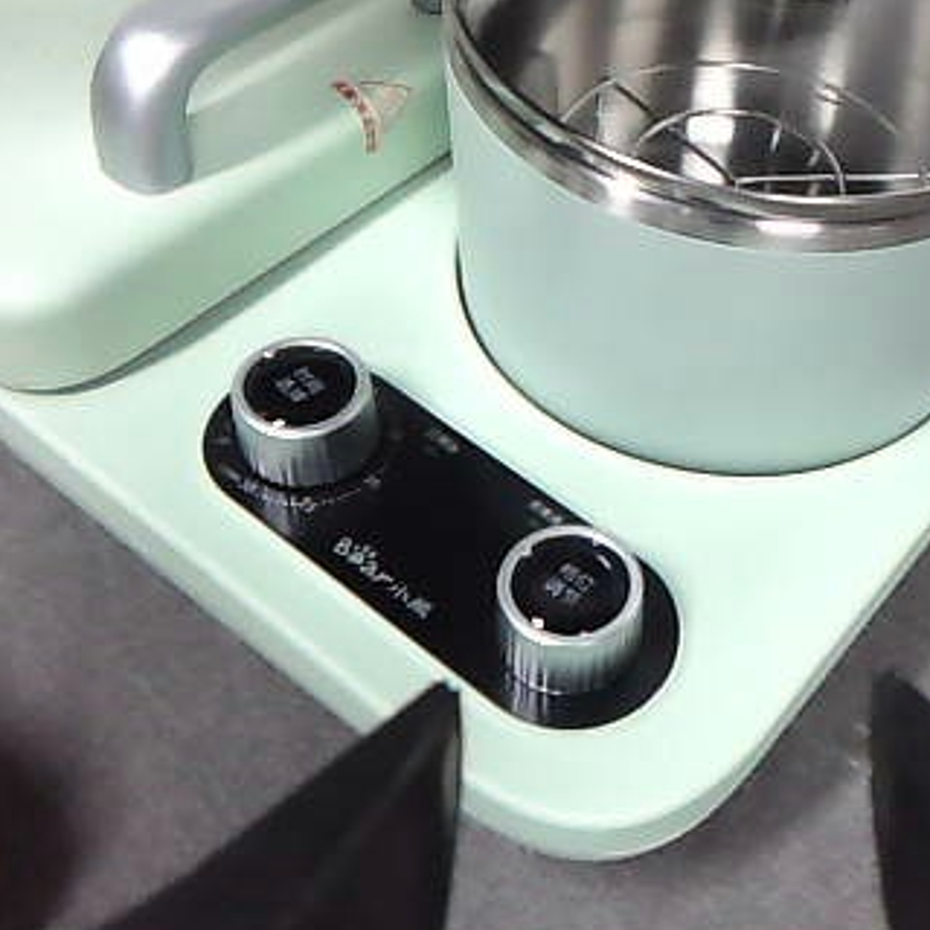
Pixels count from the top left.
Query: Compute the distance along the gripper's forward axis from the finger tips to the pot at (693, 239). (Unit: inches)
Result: 6.6 inches.
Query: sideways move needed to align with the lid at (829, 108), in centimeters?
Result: 4.7 centimeters right.
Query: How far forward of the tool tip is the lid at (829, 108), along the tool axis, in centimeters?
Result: 27.1 centimeters.
